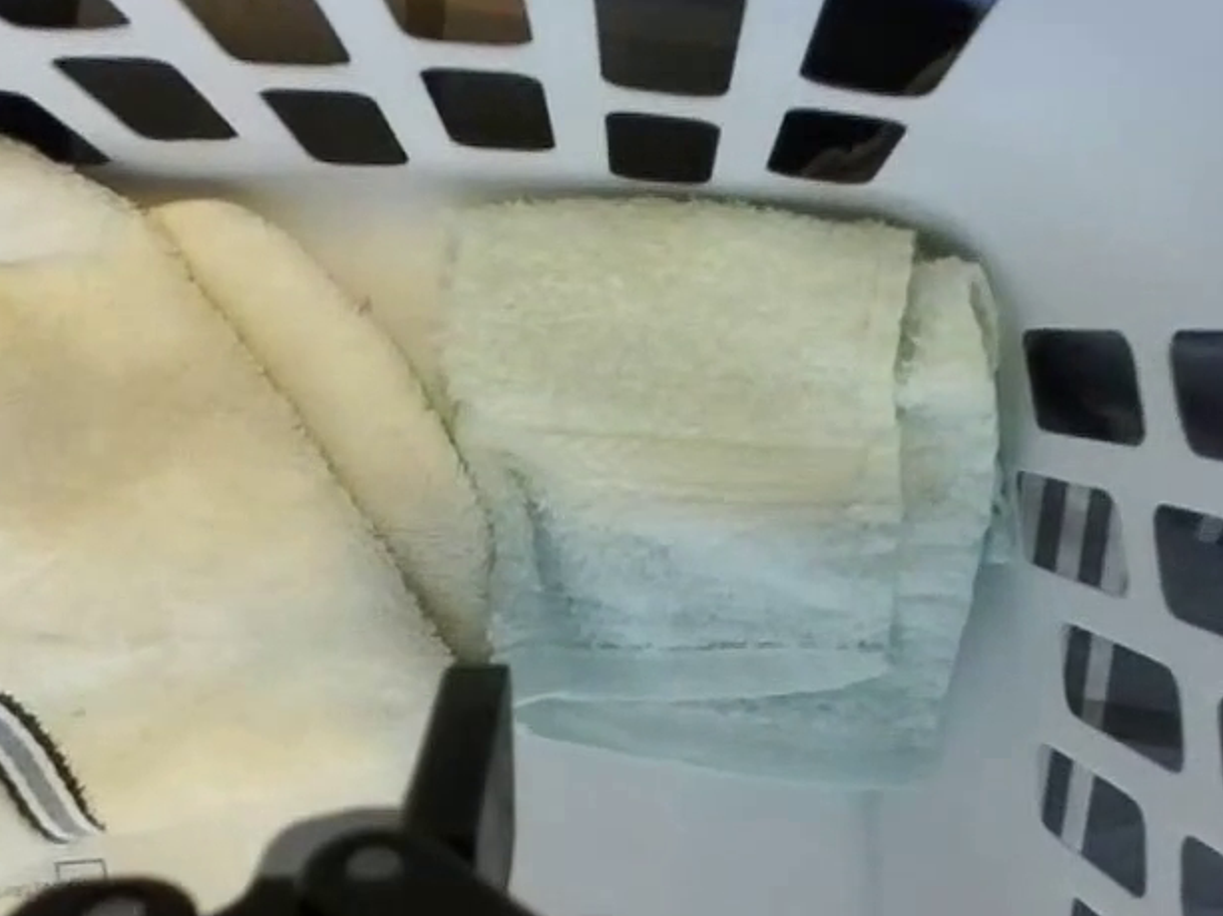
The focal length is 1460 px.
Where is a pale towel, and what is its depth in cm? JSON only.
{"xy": [679, 440], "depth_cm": 32.8}
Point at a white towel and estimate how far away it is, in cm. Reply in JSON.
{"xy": [90, 539], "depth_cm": 31.0}
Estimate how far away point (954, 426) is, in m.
0.32
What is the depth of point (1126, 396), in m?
0.27
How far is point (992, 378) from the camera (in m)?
0.31
